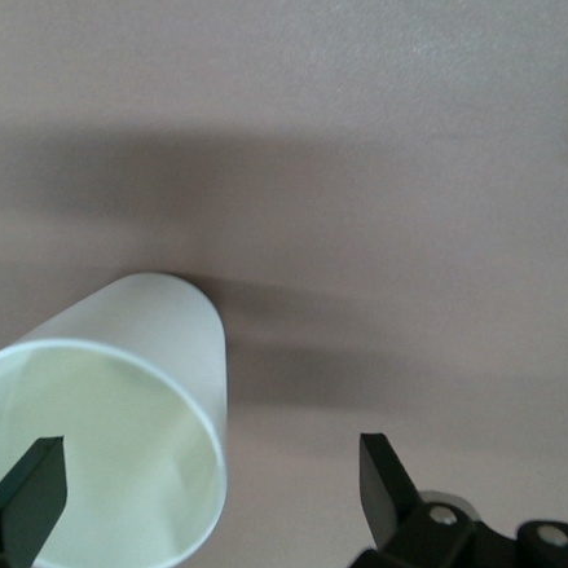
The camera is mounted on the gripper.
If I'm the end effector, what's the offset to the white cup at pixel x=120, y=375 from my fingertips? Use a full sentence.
The move is 4.0 cm to the left, 0.8 cm up and 4.1 cm forward.
